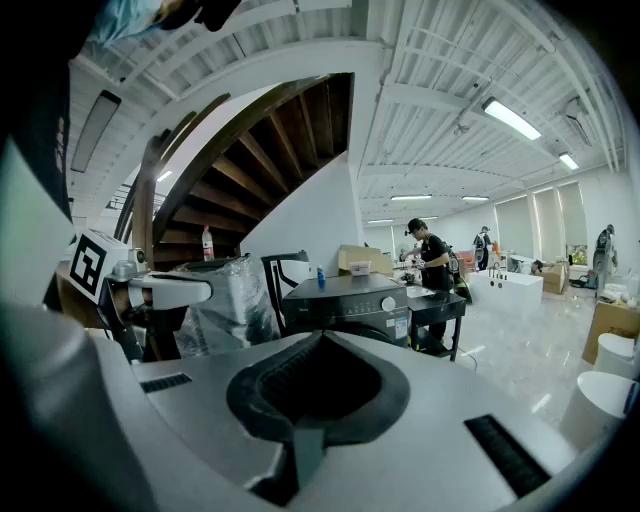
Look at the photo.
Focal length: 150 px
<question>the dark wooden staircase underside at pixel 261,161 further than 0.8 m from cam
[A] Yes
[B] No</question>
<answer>[A]</answer>
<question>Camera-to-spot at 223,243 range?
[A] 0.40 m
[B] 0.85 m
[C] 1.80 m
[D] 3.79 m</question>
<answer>[C]</answer>
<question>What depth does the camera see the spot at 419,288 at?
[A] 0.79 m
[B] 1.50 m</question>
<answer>[B]</answer>
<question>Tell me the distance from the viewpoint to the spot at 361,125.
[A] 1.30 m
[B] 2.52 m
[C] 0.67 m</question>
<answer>[A]</answer>
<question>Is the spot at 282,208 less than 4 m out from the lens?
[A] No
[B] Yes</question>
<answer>[B]</answer>
